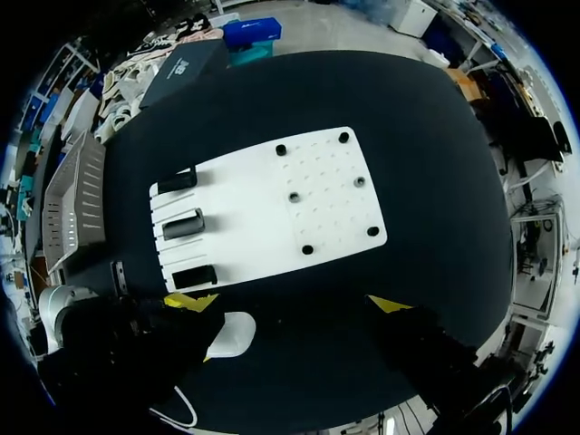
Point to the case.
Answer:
(231, 333)

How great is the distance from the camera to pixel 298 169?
21.8 centimetres

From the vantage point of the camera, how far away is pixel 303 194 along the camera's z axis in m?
0.217

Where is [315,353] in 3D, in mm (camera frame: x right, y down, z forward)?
(30, 172, 219)

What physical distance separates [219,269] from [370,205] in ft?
0.648

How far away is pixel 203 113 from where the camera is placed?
0.232 m

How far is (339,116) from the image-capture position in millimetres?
230

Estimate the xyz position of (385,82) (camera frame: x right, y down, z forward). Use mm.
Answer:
(160, -255, 234)

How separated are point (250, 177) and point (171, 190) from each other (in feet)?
0.340

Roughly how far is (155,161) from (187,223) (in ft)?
0.465

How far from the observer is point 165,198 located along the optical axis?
0.717 ft

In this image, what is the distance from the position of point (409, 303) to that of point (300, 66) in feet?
1.329

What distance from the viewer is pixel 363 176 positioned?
0.218 metres

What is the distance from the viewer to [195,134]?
230 millimetres

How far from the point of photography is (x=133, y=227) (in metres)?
0.226
